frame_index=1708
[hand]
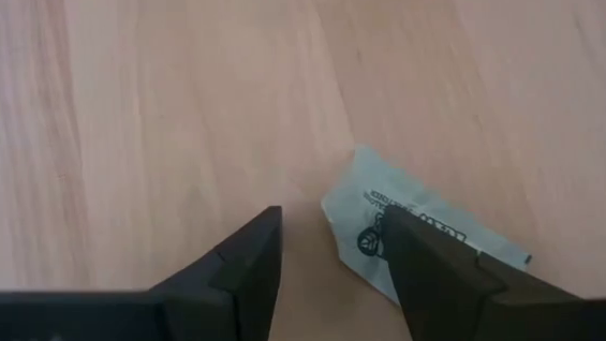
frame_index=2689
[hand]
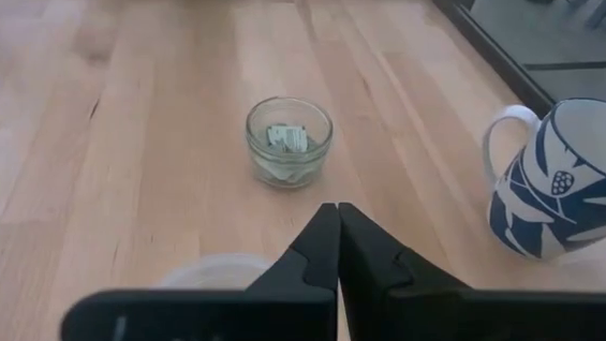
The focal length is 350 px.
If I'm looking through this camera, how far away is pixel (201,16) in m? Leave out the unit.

0.478

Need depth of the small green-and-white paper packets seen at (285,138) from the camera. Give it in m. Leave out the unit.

0.292

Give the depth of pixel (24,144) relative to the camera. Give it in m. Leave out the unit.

0.303

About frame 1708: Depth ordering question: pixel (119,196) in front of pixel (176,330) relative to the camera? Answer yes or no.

no

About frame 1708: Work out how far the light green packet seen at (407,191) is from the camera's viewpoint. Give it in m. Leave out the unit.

0.101

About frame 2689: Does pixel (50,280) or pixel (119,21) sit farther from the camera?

pixel (119,21)

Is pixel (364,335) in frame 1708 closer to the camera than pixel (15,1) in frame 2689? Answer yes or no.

yes

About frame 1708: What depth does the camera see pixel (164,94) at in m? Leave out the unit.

0.111

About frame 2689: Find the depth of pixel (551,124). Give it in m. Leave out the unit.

0.227

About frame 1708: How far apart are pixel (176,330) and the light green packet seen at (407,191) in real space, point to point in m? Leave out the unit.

0.079

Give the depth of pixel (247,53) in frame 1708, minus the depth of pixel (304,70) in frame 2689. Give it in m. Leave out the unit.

-0.311

